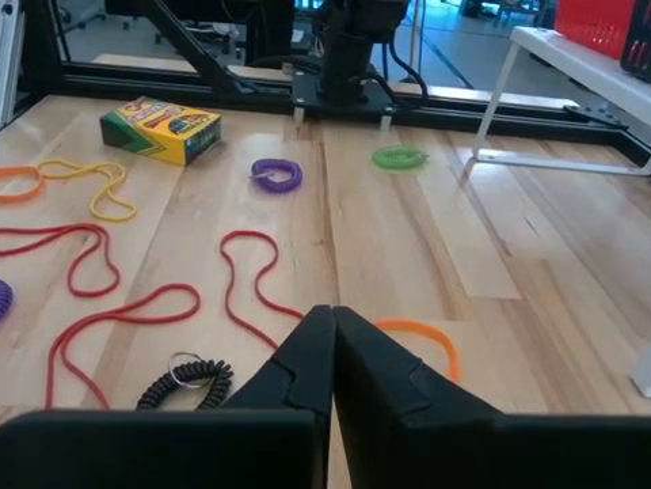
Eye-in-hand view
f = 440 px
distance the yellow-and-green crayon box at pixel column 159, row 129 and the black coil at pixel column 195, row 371 269 millimetres
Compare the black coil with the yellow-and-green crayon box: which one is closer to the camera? The black coil
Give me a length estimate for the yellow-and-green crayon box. 111 millimetres
